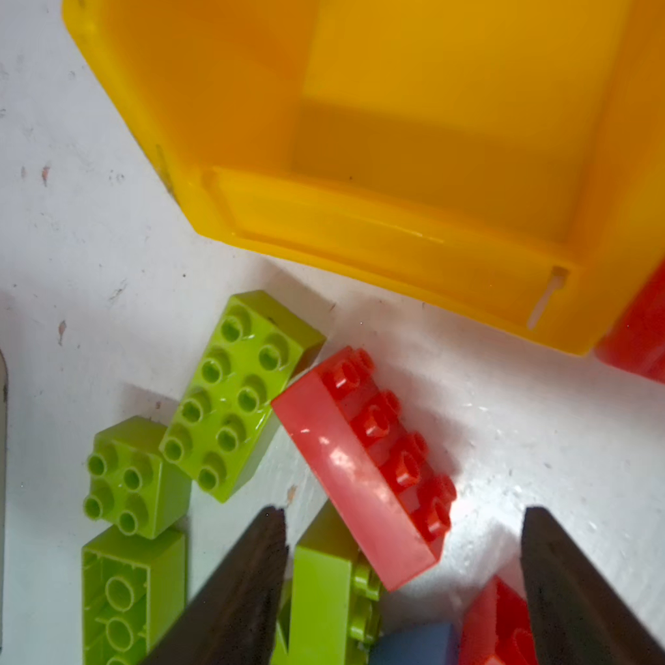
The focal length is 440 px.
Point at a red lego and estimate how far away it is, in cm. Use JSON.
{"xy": [393, 499], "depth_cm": 12.9}
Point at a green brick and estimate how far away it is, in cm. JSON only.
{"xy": [133, 570], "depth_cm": 16.6}
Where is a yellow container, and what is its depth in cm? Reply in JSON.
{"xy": [441, 95], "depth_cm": 14.3}
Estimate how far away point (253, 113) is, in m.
0.133
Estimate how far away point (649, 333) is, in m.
0.094
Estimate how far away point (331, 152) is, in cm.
15.4
